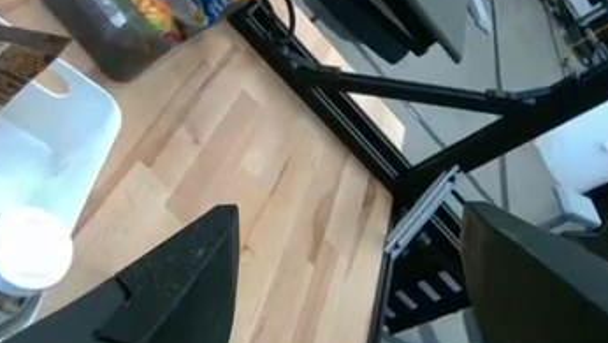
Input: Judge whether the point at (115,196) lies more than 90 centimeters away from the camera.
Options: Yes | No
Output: No
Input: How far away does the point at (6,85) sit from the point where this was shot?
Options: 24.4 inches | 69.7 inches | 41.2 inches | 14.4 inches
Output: 14.4 inches
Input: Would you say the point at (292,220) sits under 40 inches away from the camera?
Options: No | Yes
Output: Yes
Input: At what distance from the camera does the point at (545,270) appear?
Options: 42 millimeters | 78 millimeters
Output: 78 millimeters
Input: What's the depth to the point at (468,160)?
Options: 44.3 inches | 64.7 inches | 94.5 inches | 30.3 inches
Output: 30.3 inches
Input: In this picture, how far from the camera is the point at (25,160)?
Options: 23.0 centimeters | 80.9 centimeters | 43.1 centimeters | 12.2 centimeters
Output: 43.1 centimeters
